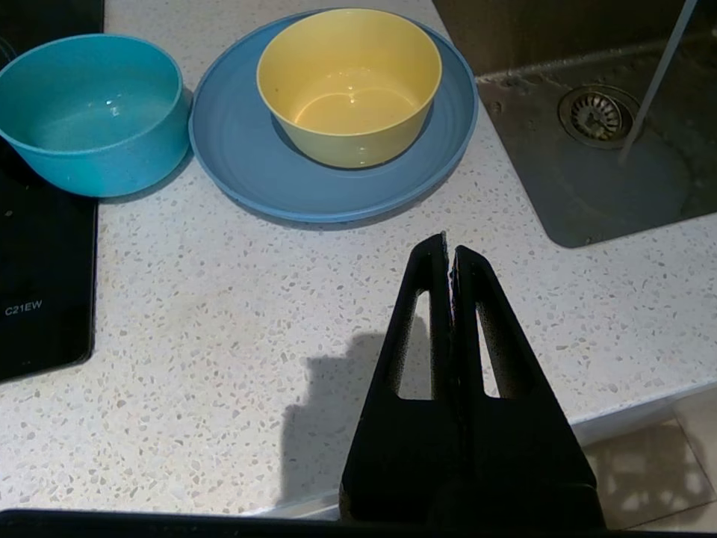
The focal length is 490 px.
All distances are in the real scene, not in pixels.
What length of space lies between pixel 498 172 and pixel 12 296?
0.321 m

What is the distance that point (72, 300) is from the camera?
11.99 inches

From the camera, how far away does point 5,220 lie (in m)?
0.338

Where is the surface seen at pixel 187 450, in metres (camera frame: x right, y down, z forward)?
(-0.090, 0.096, 0.260)

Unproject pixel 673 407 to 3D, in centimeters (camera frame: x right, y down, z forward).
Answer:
(19.2, 8.5, 27.6)

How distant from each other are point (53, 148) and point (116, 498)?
0.239m

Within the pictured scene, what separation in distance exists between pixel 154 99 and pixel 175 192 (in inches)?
3.00

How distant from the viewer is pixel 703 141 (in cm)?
59.4

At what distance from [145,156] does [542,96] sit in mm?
547

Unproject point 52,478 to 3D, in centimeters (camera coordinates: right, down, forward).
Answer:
(-15.7, 10.8, 25.9)

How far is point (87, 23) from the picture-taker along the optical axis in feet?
1.412

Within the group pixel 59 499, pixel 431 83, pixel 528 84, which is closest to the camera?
pixel 59 499

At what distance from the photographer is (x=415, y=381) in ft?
0.867

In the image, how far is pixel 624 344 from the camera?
0.866 feet

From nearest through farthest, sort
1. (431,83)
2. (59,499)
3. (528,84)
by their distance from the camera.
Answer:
1. (59,499)
2. (431,83)
3. (528,84)

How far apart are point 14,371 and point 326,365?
0.175 m

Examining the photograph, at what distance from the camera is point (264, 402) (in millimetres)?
268

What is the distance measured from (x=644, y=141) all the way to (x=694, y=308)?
42.5cm

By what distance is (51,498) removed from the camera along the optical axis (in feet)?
0.836

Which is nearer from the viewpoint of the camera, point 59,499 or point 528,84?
point 59,499

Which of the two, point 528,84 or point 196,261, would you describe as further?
point 528,84

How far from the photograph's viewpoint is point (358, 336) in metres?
0.282
